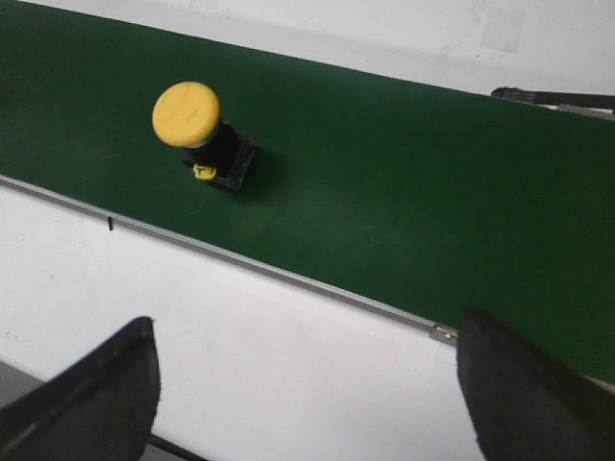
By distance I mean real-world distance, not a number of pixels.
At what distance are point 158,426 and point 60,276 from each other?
0.500ft

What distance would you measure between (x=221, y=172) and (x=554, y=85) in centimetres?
27.3

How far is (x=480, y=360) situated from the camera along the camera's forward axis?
3.98 inches

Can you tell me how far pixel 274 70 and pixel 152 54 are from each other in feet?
0.330

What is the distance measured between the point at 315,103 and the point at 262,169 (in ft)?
0.195

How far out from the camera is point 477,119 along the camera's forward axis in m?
0.303

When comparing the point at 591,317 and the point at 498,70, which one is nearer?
the point at 591,317

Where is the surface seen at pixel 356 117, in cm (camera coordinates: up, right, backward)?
(6.9, 3.5, -31.9)

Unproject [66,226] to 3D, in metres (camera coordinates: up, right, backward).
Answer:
(-0.006, -0.208, -0.417)

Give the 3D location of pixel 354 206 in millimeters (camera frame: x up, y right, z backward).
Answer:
(8, 32, -301)

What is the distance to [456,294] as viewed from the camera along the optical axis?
27.4cm

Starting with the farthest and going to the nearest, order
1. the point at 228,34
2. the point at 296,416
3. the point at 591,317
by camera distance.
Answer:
the point at 228,34 > the point at 296,416 > the point at 591,317

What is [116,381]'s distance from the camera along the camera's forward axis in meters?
0.090

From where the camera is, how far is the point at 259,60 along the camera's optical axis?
0.345 metres

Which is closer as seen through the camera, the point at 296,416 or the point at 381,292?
the point at 381,292

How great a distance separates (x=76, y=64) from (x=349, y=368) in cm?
31.5

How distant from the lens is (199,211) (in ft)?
1.043

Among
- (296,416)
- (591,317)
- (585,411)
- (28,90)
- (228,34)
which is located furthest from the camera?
(228,34)

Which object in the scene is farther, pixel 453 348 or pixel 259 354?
pixel 259 354

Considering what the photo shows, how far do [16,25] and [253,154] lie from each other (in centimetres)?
26.0

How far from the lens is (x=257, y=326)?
361mm

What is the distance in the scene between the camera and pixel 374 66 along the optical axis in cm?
41.1

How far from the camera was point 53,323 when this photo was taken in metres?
0.390
